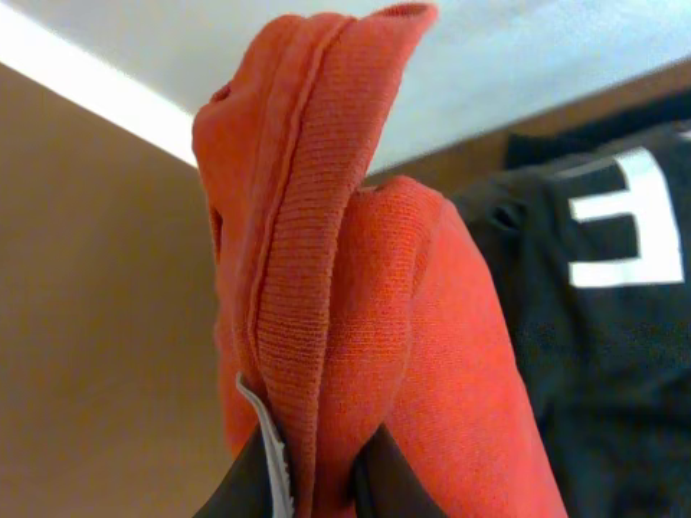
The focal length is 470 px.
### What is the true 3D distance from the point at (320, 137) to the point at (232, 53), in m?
about 0.276 metres

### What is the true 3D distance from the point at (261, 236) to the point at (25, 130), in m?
about 0.277 metres

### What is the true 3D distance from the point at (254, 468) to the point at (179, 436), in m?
about 0.291 metres

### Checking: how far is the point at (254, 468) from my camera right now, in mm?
about 66 millimetres

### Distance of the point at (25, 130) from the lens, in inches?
about 10.8 inches

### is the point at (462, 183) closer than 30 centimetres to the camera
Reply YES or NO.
NO

